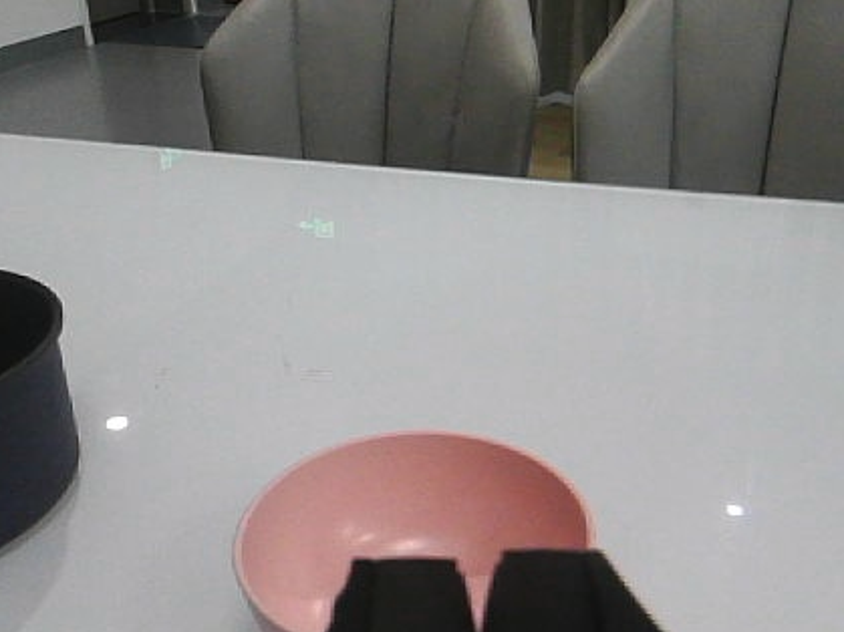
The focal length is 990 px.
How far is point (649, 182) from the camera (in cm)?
125.6
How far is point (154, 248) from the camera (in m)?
0.776
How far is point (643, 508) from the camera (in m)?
0.481
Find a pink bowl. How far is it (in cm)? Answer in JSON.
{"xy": [401, 494], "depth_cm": 42.4}
